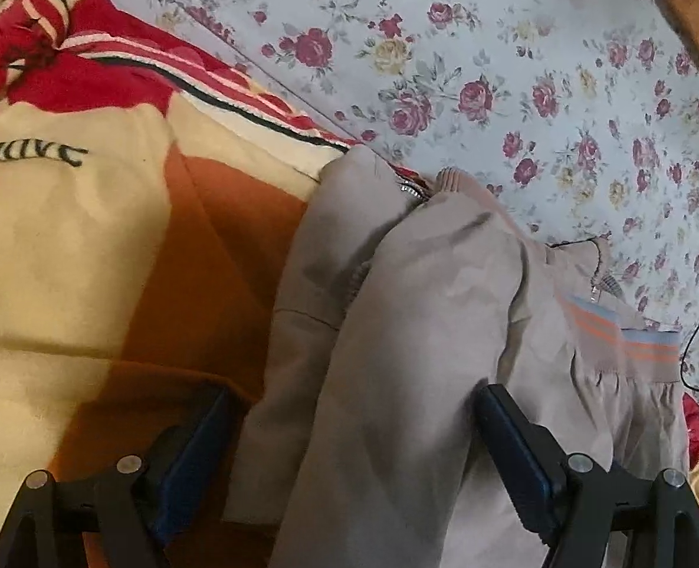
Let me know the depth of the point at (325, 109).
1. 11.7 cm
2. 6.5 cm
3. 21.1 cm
3
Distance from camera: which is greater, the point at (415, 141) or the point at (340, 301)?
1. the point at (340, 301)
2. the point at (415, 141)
2
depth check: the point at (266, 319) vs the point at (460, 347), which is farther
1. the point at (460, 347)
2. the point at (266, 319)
2
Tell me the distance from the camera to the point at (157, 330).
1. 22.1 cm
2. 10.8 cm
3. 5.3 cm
2
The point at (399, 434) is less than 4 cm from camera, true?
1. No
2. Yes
1
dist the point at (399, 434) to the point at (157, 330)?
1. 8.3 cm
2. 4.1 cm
1
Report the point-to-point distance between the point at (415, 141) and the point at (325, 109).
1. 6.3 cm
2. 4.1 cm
1
